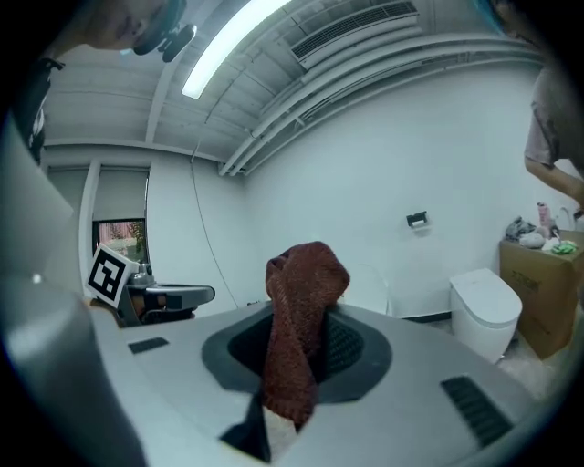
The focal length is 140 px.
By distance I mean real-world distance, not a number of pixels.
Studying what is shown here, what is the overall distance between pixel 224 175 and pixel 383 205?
238.9 cm

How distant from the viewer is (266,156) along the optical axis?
6.222 ft

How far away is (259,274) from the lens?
7.186 ft

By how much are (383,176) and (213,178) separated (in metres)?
2.348

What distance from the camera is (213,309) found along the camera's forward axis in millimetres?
1497

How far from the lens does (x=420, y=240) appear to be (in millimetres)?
1016

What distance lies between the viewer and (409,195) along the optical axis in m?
1.042

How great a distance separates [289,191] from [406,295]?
1842mm

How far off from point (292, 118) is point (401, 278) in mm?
2089

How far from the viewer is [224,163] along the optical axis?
2006 mm

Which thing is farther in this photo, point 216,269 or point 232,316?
point 216,269

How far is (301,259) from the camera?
0.321ft

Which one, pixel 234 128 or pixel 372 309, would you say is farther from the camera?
pixel 234 128

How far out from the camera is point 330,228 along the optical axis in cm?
152.4

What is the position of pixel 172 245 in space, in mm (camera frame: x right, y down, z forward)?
(-1521, 154, 1329)

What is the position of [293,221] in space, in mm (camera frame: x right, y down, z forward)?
(-61, -159, 1810)

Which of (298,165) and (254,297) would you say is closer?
(298,165)

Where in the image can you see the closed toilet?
(487, 307)
